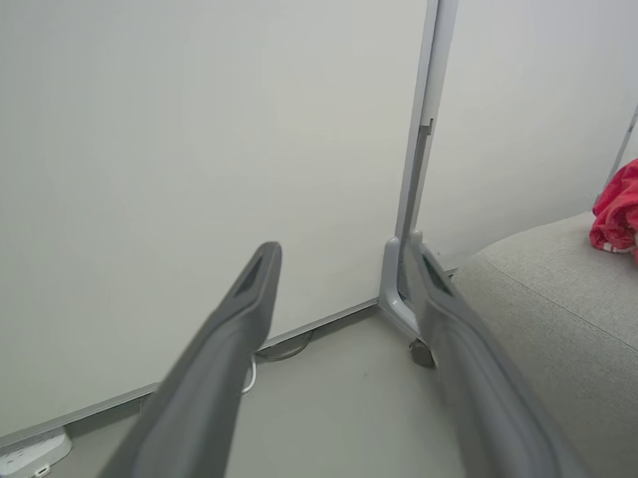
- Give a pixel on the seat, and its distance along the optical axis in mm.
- column 593, row 345, 337 mm
